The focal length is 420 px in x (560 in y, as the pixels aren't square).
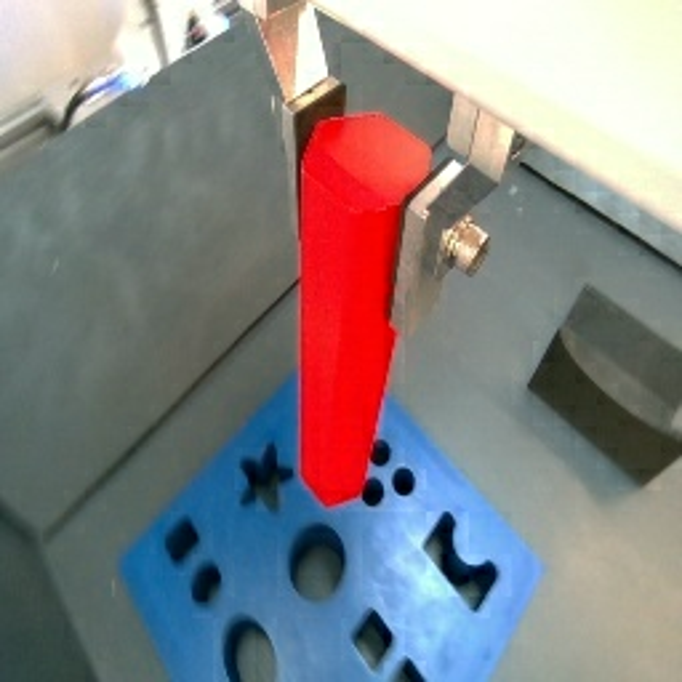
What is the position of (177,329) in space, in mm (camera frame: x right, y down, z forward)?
(-159, -11, 425)

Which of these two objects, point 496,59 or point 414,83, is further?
point 414,83

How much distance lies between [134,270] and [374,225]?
0.338 m

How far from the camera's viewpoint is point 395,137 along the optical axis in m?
0.138

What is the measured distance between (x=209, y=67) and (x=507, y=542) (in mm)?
426

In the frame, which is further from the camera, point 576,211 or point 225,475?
point 576,211

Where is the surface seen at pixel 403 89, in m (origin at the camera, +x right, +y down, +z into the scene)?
(0.095, -0.257, 0.559)

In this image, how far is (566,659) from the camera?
328mm

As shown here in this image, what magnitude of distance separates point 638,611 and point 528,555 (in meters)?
0.114

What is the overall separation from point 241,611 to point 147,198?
0.287 m

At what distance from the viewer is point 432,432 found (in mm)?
415

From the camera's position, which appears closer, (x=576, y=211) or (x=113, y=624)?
(x=113, y=624)

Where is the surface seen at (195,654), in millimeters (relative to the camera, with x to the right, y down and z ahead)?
(-97, 165, 293)

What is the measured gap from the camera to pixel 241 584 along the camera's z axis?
313 mm

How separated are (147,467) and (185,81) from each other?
28.6 centimetres

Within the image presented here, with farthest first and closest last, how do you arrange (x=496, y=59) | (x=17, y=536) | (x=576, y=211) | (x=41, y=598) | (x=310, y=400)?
1. (x=576, y=211)
2. (x=17, y=536)
3. (x=41, y=598)
4. (x=310, y=400)
5. (x=496, y=59)

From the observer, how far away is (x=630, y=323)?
1.400 feet

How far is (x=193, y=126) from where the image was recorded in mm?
412

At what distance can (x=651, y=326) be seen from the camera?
1.526ft

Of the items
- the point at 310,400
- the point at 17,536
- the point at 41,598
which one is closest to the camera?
the point at 310,400

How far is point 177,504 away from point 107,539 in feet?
0.298

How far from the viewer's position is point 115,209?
0.376 metres

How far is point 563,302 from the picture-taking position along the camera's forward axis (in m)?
0.483
